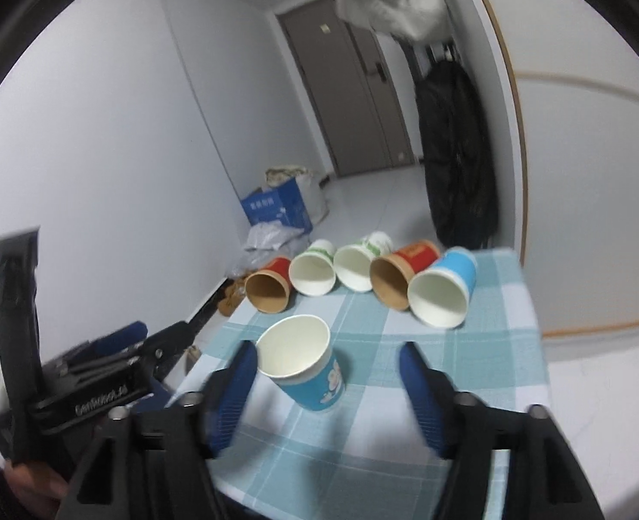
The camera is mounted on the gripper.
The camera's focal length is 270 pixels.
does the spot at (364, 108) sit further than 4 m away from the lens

Nope.

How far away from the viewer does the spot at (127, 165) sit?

About 0.92 m from the camera.

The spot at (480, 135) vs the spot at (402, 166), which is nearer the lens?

The spot at (480, 135).

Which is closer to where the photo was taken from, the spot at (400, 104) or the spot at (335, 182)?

That would be the spot at (400, 104).

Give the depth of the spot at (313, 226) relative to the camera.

That's 1.85 m.

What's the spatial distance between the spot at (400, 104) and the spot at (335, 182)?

About 1.07 m apart.

